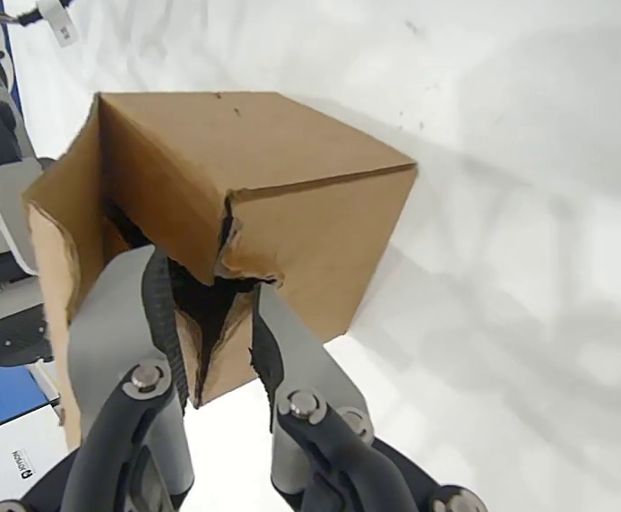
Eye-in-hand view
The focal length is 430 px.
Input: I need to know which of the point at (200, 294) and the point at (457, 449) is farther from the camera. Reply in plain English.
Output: Comparing the point at (457, 449) and the point at (200, 294), the more distant object is the point at (457, 449).
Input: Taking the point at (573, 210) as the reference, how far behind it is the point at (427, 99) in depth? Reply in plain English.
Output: The depth of the point at (427, 99) minus the depth of the point at (573, 210) comes out to 2.1 centimetres.
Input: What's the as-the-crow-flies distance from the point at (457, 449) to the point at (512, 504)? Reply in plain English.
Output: Going straight from the point at (457, 449) to the point at (512, 504) covers 2.6 centimetres.
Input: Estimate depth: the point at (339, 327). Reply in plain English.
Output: The point at (339, 327) is at a depth of 19.1 centimetres.
